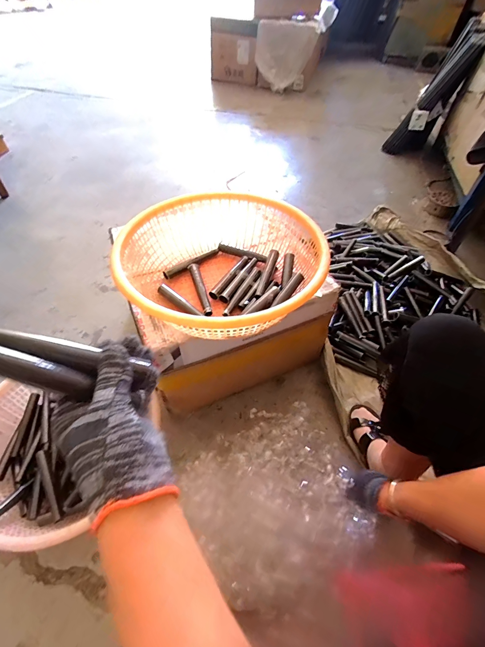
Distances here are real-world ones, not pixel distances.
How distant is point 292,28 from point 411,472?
2695 millimetres

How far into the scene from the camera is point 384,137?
83.82 inches

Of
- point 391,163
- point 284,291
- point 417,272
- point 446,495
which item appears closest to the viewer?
point 446,495

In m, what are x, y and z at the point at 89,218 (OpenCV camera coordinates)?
(-0.677, -0.463, 1.354)

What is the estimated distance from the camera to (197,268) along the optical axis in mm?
695

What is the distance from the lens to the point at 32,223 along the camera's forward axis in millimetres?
1339

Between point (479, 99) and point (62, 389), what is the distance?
191.0 cm

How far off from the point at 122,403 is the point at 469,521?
382 millimetres

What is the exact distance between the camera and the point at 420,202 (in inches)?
54.76

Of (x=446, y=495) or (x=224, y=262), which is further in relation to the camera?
(x=224, y=262)

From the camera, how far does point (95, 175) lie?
5.698ft

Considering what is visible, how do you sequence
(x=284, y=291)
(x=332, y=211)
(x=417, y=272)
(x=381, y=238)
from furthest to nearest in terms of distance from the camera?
(x=332, y=211) → (x=381, y=238) → (x=417, y=272) → (x=284, y=291)

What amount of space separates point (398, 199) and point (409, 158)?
0.551m

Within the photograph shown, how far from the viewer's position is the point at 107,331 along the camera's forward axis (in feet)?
3.165

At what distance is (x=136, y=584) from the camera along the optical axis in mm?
181

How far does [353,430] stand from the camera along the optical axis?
76.9 cm

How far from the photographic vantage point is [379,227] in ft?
4.249

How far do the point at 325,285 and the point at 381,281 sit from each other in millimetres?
448

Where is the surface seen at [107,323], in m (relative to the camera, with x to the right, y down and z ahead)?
(-0.431, 0.001, 0.981)

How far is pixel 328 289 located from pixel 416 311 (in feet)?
1.544

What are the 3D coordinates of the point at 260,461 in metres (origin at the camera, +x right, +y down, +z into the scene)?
(0.038, 0.295, 0.654)

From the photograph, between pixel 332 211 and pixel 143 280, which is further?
pixel 332 211

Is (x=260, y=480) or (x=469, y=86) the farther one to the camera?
(x=469, y=86)
